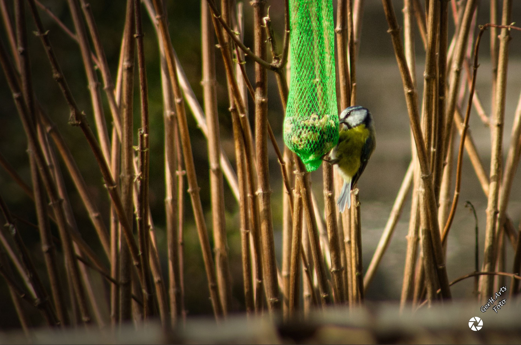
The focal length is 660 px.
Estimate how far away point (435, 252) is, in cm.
58.7
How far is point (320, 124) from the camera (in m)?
0.598
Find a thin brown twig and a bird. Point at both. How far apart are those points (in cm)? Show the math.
Thin brown twig: at (496, 152), depth ≈ 62.3 cm
Bird: at (352, 149), depth ≈ 73.4 cm
Gap across the image ≈ 12.1 cm
Depth gap = 73.4 − 62.3 = 11.1 cm
Distance = √(gap across the image² + depth gap²) = √(12.1² + 11.1²) = 16.4 cm
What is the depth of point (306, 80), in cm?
60.7
